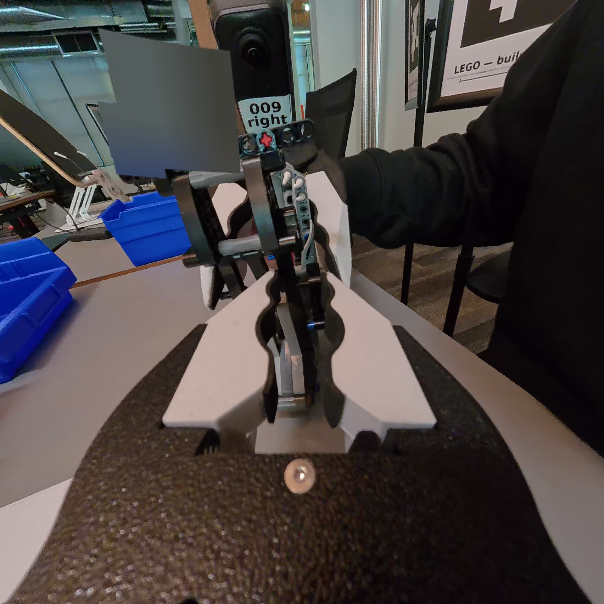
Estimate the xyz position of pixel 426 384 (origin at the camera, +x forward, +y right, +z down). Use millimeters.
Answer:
(73, 36, 24)

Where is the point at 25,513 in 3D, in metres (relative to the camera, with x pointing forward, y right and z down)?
(0.165, -0.180, 0.138)

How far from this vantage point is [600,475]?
0.464 ft

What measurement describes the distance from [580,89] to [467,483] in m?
0.26

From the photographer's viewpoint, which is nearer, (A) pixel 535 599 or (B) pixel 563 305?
(A) pixel 535 599

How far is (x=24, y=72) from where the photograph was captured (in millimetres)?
4451

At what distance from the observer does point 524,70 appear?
23.1 centimetres

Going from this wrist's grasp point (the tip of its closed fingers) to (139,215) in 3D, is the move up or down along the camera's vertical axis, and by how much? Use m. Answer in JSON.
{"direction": "up", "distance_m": 0.140}

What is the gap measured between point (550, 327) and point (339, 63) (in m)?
4.29

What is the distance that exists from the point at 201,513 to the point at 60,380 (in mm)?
322

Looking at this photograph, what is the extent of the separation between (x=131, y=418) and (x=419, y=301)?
1606 millimetres

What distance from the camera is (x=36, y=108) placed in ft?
15.56

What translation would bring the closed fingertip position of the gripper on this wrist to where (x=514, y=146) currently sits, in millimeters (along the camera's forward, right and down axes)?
(102, 213, -142)

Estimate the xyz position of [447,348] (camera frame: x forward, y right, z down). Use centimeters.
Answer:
(23.0, 13.2, 4.2)

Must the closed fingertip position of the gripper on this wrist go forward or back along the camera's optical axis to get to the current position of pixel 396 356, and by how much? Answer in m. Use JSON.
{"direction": "back", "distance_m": 0.070}

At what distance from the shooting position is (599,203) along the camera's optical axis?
0.512 ft

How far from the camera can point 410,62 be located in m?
0.72

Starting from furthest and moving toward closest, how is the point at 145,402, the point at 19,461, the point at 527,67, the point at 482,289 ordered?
the point at 482,289
the point at 527,67
the point at 19,461
the point at 145,402

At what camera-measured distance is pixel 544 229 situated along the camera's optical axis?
0.630 feet

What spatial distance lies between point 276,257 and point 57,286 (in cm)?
41.6

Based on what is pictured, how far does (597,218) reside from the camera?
15.7cm

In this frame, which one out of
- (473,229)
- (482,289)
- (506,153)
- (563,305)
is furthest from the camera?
(482,289)

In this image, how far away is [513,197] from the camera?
28.6 centimetres

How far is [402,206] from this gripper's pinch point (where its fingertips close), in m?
0.21

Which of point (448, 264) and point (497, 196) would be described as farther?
point (448, 264)

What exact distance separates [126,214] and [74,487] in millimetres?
507

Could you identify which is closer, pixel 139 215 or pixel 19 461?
pixel 19 461
